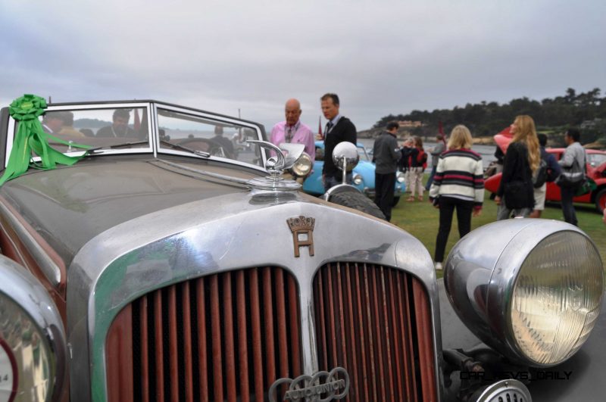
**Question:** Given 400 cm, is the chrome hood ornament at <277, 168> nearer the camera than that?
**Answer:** yes

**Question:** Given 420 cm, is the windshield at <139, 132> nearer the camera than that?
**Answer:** yes

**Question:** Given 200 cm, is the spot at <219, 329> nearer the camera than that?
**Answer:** yes

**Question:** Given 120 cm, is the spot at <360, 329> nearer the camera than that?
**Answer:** no

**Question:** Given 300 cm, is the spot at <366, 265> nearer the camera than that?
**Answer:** yes

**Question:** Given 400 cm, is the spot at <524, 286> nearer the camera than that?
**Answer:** yes

